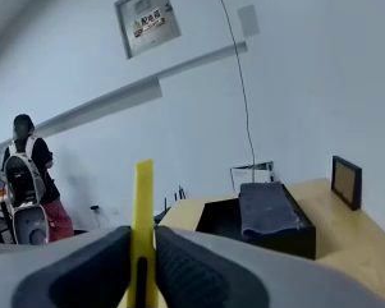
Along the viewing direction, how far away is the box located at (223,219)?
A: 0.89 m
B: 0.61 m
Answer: B
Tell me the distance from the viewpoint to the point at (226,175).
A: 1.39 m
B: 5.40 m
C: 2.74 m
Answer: A
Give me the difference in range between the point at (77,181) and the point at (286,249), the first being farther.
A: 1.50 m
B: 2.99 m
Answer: A
